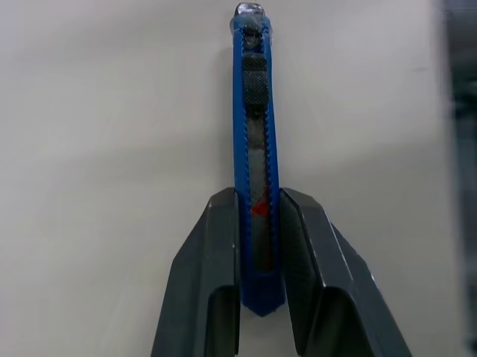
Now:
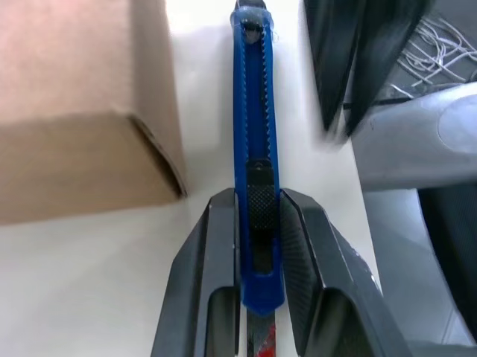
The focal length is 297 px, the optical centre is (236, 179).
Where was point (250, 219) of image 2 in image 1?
moved
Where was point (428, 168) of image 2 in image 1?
out of view
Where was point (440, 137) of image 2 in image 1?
out of view
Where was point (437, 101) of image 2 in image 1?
out of view
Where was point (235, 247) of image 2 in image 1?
on the gripper
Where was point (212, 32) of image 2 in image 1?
out of view
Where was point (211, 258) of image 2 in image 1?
moved
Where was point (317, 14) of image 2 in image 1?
out of view
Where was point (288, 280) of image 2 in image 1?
on the gripper
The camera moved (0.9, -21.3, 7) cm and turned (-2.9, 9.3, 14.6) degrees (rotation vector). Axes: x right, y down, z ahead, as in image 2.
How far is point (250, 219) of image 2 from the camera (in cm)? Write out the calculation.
Same point in image 1: it moved, so can't triangulate
Depth ~ 9.2 cm
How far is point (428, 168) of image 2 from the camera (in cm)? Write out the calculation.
Same point in image 1: out of view, so can't triangulate
Depth ~ 27.9 cm
